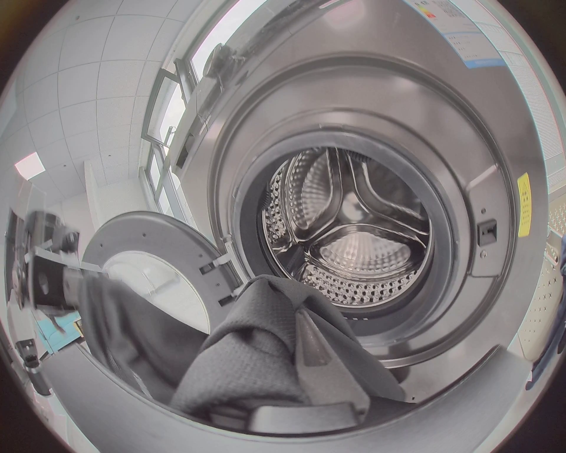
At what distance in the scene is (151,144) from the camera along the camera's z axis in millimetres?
2231

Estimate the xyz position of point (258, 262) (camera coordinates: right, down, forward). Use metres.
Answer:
(-0.050, 0.074, 0.306)

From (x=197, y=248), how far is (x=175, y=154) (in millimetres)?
231

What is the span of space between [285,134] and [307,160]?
1.102 ft

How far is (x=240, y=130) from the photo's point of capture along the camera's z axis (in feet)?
0.609

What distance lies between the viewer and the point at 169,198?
228.9cm

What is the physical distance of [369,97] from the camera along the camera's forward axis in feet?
0.318

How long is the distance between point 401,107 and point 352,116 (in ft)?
0.145

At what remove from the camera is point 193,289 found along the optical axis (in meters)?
0.270

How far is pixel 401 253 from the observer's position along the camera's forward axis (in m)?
0.372

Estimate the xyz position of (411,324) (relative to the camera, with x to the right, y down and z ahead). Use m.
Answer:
(0.161, 0.124, 0.135)

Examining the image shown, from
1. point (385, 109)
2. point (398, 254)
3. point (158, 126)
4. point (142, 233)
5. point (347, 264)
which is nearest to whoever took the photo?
point (385, 109)

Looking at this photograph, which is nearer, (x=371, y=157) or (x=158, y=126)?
(x=371, y=157)

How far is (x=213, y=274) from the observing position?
28.2 centimetres

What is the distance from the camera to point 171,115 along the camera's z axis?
5.089ft

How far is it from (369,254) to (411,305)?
288 millimetres

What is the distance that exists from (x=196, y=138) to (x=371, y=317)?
1.475 feet

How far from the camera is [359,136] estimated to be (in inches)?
4.49

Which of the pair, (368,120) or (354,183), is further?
(354,183)

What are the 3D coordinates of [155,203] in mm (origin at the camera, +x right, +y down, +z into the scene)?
(-2991, -533, 2928)

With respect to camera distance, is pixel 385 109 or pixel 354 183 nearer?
pixel 385 109

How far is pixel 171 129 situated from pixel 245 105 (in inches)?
98.94

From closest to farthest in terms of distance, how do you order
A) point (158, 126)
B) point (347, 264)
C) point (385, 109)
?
point (385, 109)
point (347, 264)
point (158, 126)
